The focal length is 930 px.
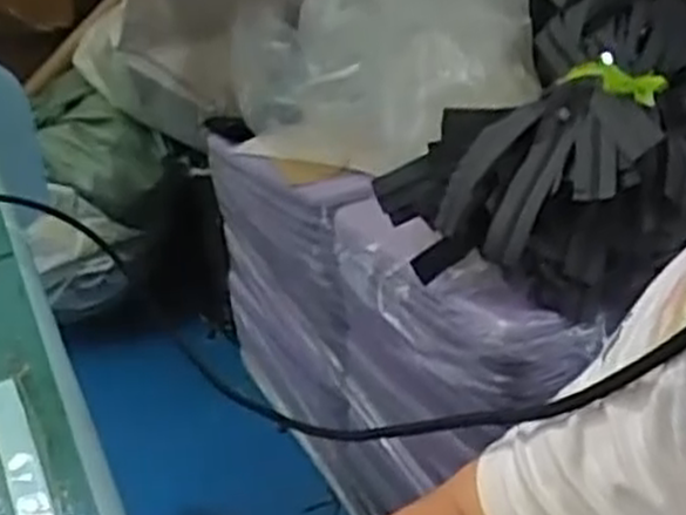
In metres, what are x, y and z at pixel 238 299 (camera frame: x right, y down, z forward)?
(-0.175, 0.070, 1.552)

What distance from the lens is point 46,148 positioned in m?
1.56

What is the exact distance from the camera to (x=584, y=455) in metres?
0.33

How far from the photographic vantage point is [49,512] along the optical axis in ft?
1.60

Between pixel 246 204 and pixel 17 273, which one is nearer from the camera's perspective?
pixel 17 273

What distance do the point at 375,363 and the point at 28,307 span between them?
63.4 cm

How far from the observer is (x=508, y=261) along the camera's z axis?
931 mm

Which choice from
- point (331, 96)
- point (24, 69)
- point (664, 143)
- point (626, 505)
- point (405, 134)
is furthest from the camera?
point (24, 69)

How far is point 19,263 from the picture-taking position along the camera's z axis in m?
0.66

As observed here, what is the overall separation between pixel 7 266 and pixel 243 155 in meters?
0.75

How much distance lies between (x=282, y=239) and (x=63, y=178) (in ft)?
1.60

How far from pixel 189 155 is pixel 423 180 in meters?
0.70

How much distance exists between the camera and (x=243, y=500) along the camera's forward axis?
136.1 cm

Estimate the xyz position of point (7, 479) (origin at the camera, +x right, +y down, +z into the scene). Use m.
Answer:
(-0.183, 0.120, 0.506)

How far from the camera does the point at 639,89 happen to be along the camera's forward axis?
97.8 centimetres

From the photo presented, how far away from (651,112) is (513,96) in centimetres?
17.0

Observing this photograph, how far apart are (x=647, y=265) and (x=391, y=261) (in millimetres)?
290

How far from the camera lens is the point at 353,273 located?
3.639 feet

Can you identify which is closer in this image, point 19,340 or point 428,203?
point 19,340

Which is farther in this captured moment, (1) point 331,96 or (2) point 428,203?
(1) point 331,96

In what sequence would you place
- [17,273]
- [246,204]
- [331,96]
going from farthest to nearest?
[246,204] > [331,96] > [17,273]

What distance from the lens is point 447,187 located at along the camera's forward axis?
97.1cm

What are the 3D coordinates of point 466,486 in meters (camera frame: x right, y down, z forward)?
(0.051, 0.095, 0.394)
